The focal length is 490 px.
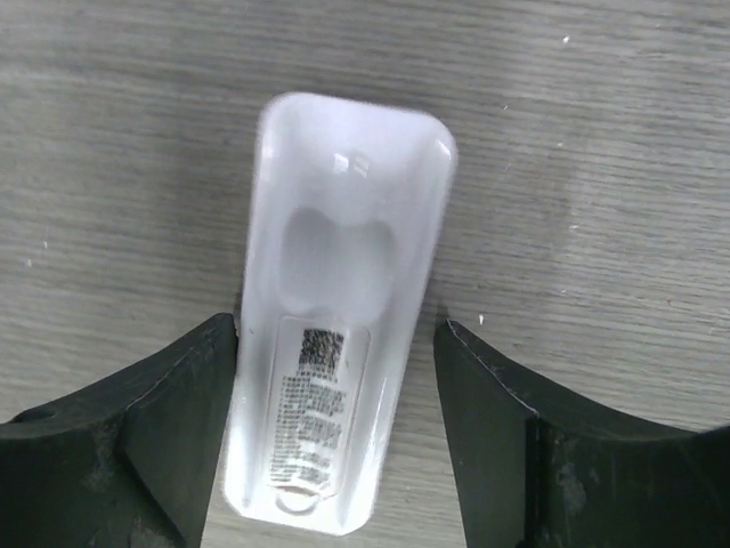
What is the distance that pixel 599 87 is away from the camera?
130 millimetres

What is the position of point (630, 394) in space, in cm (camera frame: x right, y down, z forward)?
(8.3, 3.8, 15.7)

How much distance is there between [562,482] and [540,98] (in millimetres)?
100

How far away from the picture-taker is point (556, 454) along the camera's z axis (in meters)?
0.067

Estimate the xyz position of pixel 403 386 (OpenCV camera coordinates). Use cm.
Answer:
(1.2, 3.6, 15.9)

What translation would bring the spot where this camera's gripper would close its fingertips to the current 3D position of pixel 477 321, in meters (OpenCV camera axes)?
(0.043, -0.003, 0.002)

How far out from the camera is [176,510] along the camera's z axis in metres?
0.095

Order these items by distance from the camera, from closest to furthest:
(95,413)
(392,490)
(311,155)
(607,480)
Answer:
1. (607,480)
2. (95,413)
3. (311,155)
4. (392,490)

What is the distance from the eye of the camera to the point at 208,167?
0.458 ft

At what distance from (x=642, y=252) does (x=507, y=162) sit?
4.7cm

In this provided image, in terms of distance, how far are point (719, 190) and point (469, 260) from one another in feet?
0.226

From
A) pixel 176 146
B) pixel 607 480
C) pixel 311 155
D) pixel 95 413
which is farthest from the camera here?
pixel 176 146

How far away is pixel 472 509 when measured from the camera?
10.9 cm

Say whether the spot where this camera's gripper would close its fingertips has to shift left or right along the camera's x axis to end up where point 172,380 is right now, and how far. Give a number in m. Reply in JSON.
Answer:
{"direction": "left", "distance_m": 0.028}

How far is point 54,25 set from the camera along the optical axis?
0.423 feet

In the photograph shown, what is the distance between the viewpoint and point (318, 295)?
0.123 meters

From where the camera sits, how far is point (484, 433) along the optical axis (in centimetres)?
10.0

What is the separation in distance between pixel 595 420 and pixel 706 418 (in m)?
0.114

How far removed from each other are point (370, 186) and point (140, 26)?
77 millimetres

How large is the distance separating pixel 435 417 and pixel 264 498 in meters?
0.060

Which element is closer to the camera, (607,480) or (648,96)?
(607,480)

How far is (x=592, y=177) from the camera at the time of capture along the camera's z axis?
0.137 metres

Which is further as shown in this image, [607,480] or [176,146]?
[176,146]

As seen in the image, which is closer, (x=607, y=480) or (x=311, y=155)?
(x=607, y=480)

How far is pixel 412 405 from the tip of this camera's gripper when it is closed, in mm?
38

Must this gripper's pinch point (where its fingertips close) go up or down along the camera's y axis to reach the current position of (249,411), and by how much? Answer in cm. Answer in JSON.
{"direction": "down", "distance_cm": 2.1}

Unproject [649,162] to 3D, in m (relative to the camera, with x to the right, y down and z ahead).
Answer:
(0.076, -0.030, 0.135)
